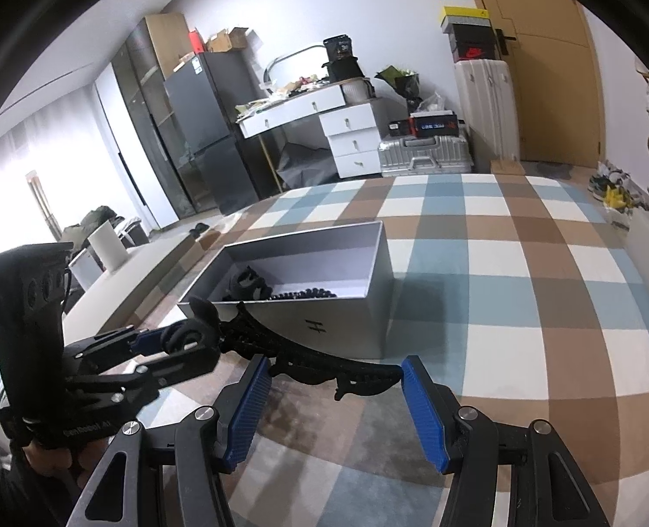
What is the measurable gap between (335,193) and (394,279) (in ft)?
0.988

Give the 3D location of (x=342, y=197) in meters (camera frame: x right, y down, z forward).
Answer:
(0.033, -0.122, 0.481)

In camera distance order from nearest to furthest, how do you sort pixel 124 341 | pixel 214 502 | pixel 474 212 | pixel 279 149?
pixel 214 502
pixel 124 341
pixel 474 212
pixel 279 149

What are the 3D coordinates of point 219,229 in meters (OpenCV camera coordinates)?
(-0.225, -0.076, 0.542)

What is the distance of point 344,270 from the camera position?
264mm

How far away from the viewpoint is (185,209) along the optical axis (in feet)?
8.404

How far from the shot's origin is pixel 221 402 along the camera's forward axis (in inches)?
3.03

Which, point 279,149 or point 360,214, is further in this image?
point 279,149

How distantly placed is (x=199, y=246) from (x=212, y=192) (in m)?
1.932

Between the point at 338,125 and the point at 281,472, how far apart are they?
1682 millimetres

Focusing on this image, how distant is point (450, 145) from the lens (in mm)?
1098

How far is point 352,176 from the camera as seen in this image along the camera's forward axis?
67.05 inches

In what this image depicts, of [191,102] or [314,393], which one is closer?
[314,393]

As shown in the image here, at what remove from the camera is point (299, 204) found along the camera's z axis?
0.516m

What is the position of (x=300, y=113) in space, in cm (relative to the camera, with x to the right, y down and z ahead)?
(-16.2, -95.3, 149.8)

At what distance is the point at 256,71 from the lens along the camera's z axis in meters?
1.814

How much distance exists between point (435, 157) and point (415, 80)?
65.2 centimetres

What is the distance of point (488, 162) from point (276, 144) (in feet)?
5.406

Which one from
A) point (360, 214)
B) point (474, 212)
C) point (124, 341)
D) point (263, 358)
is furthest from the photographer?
point (360, 214)

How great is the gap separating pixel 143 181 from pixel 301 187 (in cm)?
204.2

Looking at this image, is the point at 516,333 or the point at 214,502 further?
the point at 516,333

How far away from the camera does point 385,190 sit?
0.449 meters

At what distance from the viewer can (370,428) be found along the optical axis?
0.474 ft
